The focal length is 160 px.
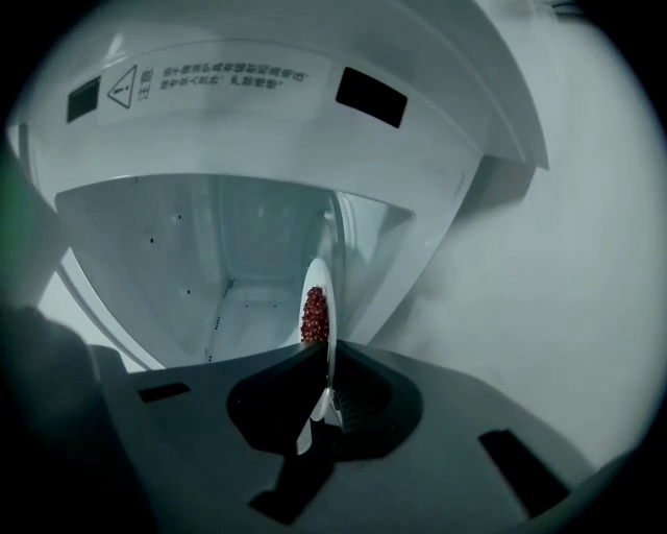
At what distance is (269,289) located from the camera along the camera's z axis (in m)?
0.374

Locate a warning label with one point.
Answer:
(208, 75)

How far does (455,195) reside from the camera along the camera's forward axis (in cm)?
6.0

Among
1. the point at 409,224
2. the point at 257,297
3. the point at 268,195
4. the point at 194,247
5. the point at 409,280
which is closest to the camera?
the point at 409,224

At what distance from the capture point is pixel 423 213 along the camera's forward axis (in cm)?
6.4

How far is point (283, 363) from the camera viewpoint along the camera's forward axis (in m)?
0.069

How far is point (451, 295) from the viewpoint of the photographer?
90 mm

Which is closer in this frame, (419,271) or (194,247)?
(419,271)

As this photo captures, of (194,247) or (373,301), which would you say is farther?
(194,247)

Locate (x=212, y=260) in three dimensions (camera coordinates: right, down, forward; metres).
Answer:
(-0.243, -0.016, 0.265)

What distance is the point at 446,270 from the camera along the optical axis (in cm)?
9.3

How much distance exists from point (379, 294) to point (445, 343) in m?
0.061

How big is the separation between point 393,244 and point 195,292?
301 mm

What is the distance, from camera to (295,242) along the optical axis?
335 mm

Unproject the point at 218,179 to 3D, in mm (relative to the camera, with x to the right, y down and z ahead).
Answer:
(-196, -149, 207)

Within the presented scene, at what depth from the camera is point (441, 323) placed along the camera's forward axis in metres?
0.094

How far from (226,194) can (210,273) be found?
155 mm

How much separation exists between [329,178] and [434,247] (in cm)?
6.8
